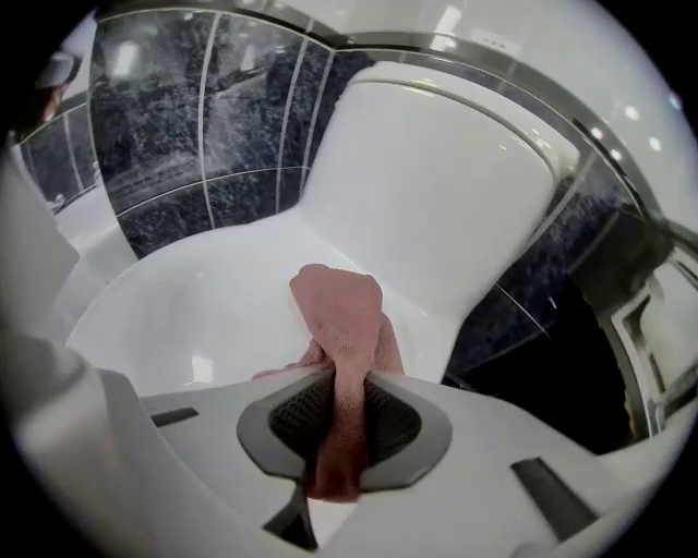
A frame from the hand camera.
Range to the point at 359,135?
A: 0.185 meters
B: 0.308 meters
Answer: A
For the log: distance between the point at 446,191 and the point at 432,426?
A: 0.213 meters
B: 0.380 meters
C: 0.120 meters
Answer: A
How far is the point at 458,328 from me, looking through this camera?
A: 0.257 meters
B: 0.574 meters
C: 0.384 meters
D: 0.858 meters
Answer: A
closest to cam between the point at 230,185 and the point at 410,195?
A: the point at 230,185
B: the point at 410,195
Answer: B
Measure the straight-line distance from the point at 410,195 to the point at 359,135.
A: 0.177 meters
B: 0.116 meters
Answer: B
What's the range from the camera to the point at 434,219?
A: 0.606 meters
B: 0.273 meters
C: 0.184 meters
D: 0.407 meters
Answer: C
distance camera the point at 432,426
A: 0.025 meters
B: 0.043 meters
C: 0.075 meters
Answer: B
